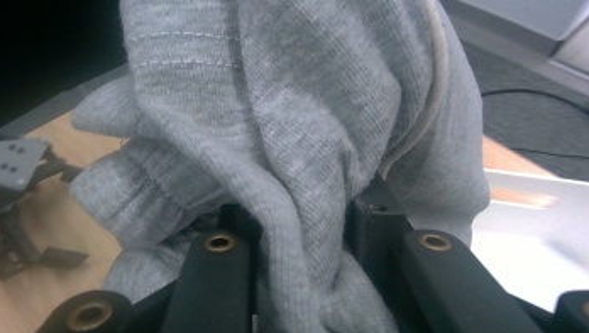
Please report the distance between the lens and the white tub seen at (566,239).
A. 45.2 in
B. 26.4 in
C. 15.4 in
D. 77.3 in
C.
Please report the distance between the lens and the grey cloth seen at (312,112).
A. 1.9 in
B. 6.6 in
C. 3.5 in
C.
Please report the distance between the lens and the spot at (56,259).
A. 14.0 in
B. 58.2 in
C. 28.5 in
A.
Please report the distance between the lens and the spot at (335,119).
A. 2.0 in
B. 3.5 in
B.
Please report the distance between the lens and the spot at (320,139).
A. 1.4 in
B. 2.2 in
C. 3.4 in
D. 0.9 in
C.
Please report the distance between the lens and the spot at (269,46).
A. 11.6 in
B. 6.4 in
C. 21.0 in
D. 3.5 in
D.
